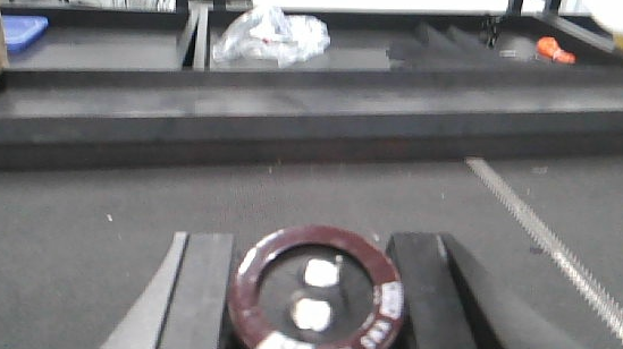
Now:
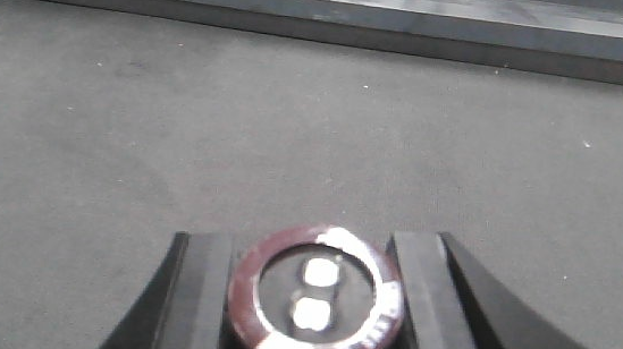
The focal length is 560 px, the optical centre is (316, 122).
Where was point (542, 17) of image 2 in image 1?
[311, 103]
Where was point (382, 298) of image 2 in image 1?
moved
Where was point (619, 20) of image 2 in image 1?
[383, 97]
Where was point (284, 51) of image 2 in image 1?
out of view
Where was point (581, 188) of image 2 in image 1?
hidden
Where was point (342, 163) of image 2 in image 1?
[67, 341]
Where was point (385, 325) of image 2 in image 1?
moved
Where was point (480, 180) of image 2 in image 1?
hidden
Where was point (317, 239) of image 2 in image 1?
moved
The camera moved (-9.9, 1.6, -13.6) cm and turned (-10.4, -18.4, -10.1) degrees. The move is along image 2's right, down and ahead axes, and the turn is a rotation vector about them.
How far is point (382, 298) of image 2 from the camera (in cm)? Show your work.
Match in image 1: it moved, so can't triangulate
Depth by eye ~ 9.3 cm
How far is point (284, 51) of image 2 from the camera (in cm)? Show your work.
Match in image 1: out of view, so can't triangulate
Depth by eye ~ 90.5 cm
